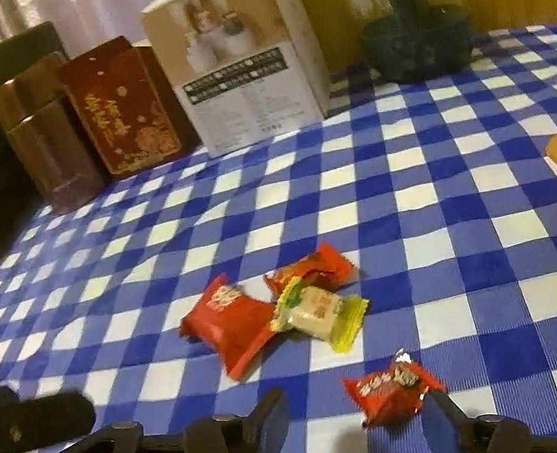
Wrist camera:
<question>Estimate the distance between the camera and the yellow-edged sweet @ <319, 316>. In m, please.</question>
<answer>0.220 metres</answer>
<question>Depth estimate for the larger red packet @ <228, 322>, please. In m, please.</question>
<answer>0.236 metres</answer>
<question>What's the z-distance of the blue-and-white checked tablecloth @ <476, 209> from the camera in m?</question>
<answer>0.257 metres</answer>
<question>how far the yellow-edged sweet @ <319, 316> from the blue-and-white checked tablecloth @ <476, 209>
In m, please.</question>
<answer>0.120 metres</answer>
<question>Which is the closer of the two, the surface at <123, 173> or the surface at <501, 397>?</question>
<answer>the surface at <501, 397></answer>
<question>Is the surface at <52, 105> nearer to the camera than the small red foil-wrapped candy @ <392, 391>, or the other way round?</question>
<answer>the small red foil-wrapped candy @ <392, 391></answer>
